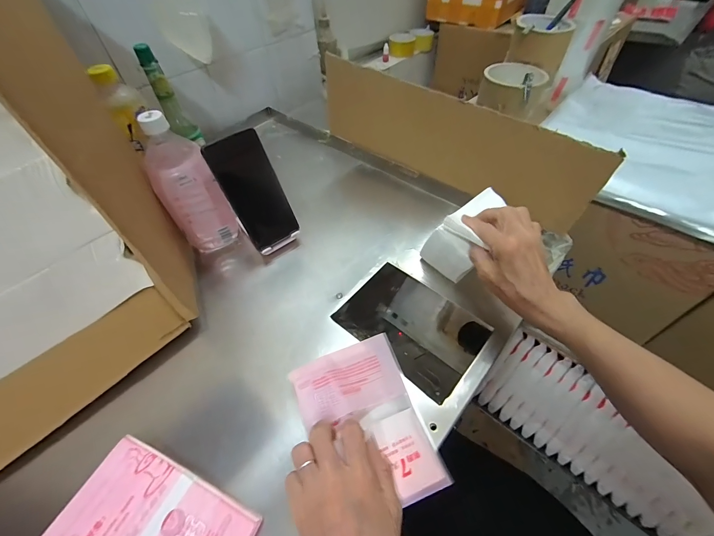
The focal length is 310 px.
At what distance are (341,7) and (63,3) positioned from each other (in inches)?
27.02

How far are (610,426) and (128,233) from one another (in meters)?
0.587

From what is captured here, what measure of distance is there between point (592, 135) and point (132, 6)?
803mm

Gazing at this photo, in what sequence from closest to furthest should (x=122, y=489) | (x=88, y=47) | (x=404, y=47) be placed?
1. (x=122, y=489)
2. (x=88, y=47)
3. (x=404, y=47)

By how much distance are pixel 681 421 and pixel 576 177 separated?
0.272 m

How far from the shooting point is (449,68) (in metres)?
1.099

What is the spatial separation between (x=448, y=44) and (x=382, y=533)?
1.299 m

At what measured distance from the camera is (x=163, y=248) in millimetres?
372

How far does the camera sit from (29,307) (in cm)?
39.3

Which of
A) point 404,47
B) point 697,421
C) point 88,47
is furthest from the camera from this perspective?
point 404,47

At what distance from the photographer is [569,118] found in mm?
567

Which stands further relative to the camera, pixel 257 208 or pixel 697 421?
pixel 257 208

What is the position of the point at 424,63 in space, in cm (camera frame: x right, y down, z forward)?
(24.0, -72.1, 108.8)

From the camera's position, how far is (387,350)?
1.201ft

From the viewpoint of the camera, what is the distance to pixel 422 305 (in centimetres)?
55.9

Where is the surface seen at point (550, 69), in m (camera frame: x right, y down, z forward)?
(0.341, -0.350, 0.544)

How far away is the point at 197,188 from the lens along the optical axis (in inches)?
16.54

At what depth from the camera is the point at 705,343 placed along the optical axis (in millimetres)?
520

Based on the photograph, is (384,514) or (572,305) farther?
(572,305)

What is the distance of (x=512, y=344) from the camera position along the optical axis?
42.2cm

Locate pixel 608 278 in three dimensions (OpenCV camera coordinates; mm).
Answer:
(440, 18, 539)

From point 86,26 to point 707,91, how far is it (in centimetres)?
174.7

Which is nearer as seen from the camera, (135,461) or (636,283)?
(135,461)
